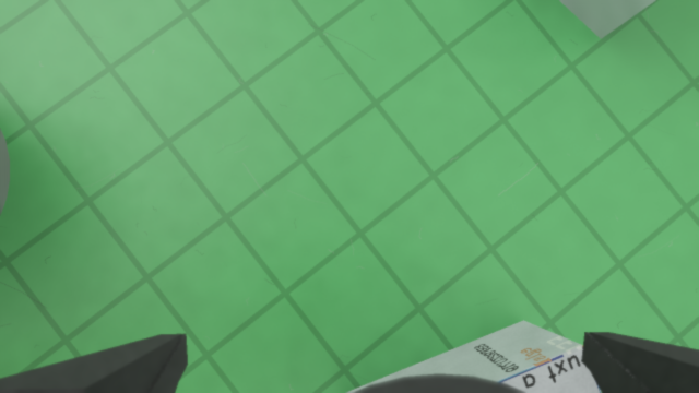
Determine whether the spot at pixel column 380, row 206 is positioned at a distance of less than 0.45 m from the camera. yep
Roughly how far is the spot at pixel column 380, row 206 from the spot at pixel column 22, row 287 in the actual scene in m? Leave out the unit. 0.145
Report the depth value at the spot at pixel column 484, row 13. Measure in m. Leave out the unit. 0.214
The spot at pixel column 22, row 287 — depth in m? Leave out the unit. 0.195
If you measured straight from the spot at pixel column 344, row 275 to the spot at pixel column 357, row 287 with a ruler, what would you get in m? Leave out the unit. 0.007
